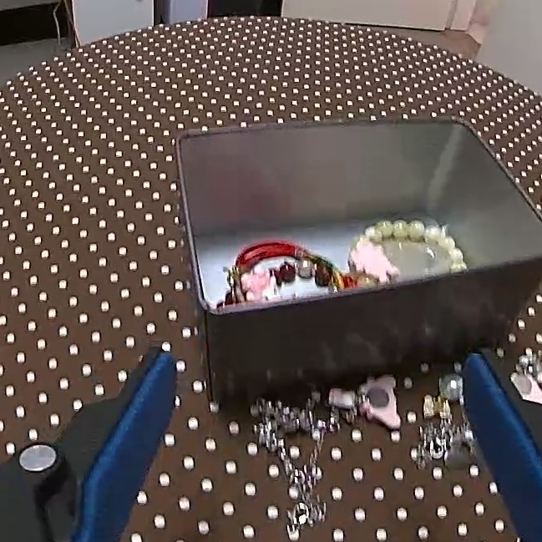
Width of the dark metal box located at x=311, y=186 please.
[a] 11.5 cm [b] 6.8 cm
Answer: [a]
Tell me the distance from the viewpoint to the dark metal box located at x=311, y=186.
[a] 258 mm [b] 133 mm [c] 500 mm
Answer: [a]
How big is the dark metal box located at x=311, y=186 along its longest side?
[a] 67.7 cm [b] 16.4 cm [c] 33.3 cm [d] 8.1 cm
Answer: [b]
